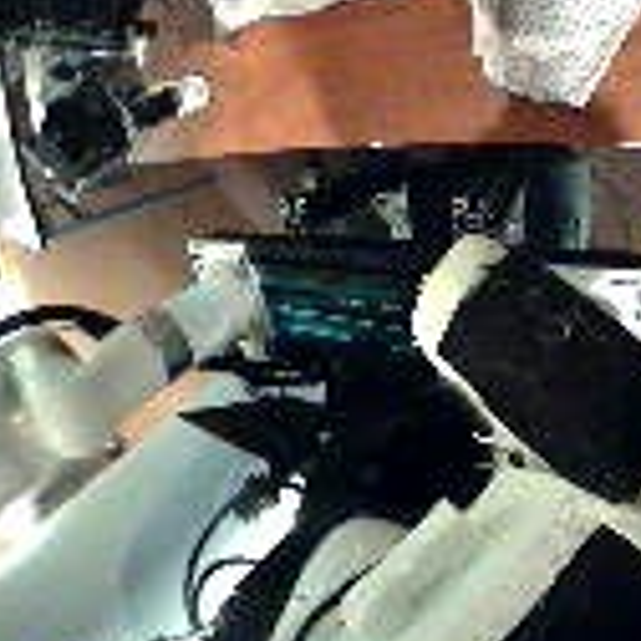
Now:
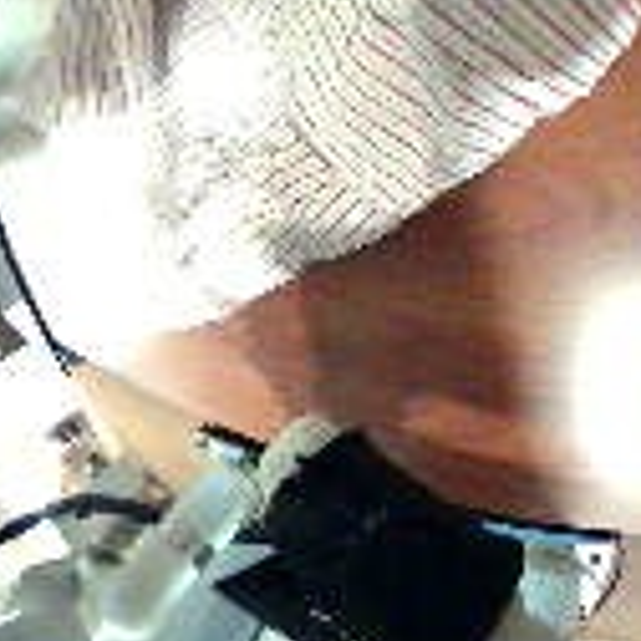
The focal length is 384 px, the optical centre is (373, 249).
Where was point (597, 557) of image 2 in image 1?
out of view
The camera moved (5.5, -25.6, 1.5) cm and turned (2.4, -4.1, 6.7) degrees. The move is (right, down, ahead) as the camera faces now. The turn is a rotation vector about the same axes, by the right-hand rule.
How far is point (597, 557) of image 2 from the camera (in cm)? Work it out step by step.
In image 1: out of view, so can't triangulate
Estimated depth ≈ 25.8 cm
